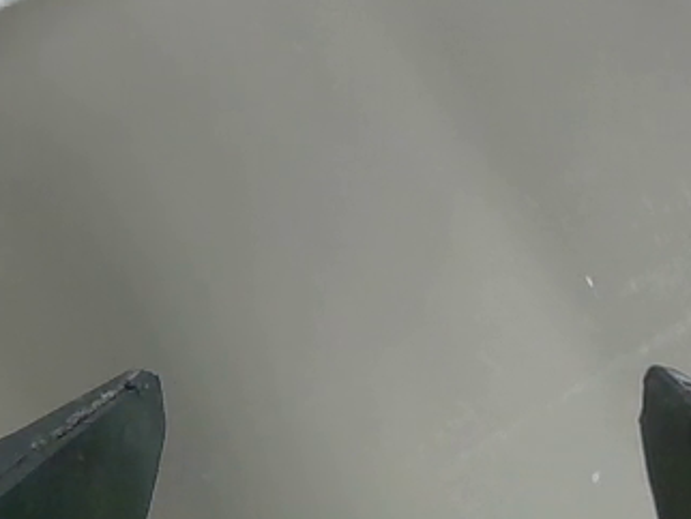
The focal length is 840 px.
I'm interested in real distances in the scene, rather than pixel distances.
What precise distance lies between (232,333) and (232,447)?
2.07 inches

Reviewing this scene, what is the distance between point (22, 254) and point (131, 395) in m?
0.278

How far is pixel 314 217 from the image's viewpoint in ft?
1.280

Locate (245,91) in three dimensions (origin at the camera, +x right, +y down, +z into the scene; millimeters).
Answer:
(-45, -77, 390)

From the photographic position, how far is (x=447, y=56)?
392mm

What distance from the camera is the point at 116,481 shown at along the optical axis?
128 millimetres

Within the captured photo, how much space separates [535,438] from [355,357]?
0.094 metres

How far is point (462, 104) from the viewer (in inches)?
15.42

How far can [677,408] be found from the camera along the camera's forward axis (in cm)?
12.6

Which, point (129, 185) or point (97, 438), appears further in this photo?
point (129, 185)

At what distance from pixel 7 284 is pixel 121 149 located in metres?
0.080

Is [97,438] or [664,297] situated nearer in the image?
[97,438]

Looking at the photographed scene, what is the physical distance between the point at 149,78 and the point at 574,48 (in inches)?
7.79

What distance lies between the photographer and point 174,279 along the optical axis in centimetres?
38.9

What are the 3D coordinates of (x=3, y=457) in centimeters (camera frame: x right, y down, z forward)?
(-4.1, 2.4, 10.3)

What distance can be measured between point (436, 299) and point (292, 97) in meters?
0.114

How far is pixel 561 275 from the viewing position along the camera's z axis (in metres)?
0.391

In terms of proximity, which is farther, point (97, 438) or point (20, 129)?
point (20, 129)

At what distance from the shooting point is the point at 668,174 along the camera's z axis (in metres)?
0.393

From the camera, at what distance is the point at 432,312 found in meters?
0.390

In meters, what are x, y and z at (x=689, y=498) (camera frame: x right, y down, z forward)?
(0.051, 0.035, 0.120)
